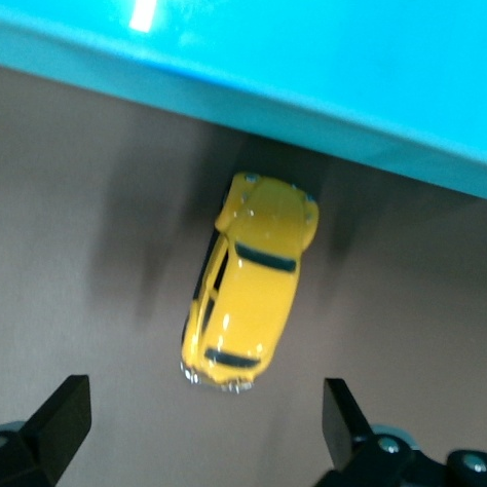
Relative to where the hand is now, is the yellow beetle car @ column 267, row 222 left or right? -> right
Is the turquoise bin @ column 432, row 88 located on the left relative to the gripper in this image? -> no
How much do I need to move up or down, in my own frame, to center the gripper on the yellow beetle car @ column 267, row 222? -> 6.6 centimeters up
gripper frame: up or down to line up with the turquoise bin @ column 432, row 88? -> up
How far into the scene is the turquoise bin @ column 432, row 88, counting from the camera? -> 22.3 centimeters
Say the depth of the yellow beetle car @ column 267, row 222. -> 18.6 centimeters
